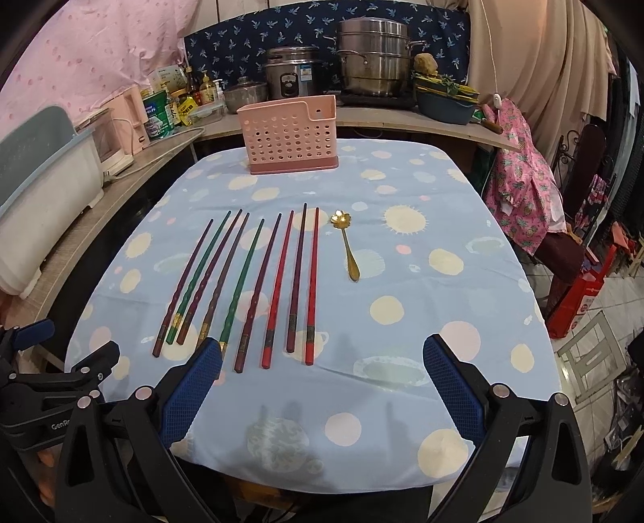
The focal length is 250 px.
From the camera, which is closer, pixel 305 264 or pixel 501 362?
pixel 501 362

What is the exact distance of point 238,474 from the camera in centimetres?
14.9

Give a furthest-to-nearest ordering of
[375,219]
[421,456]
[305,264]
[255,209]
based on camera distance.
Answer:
1. [255,209]
2. [375,219]
3. [305,264]
4. [421,456]

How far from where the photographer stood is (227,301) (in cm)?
27.5

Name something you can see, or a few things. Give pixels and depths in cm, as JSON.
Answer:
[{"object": "rice cooker", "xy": [294, 77], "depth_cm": 75.3}, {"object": "small gold spoon", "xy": [347, 246], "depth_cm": 32.1}, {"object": "pink perforated utensil holder", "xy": [291, 135], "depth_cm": 42.4}, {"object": "blue patterned tablecloth", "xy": [403, 258], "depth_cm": 30.1}]

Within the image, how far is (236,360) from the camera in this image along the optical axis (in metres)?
0.23

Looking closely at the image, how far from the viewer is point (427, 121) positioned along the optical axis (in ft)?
2.17

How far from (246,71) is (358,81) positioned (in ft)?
2.27

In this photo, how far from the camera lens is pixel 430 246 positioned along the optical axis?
0.31 metres

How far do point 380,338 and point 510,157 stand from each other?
928 mm

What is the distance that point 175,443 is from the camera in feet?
0.54

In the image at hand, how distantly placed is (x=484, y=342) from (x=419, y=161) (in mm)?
426

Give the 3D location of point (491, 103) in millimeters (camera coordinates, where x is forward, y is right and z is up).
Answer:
(787, 802, 800)

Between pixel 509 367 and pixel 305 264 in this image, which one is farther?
pixel 305 264

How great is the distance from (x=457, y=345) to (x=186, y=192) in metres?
0.56

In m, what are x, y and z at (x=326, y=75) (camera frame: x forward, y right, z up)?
(0.977, 0.012, 0.981)

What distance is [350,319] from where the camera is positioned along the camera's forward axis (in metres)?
0.25

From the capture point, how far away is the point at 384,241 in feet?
1.05
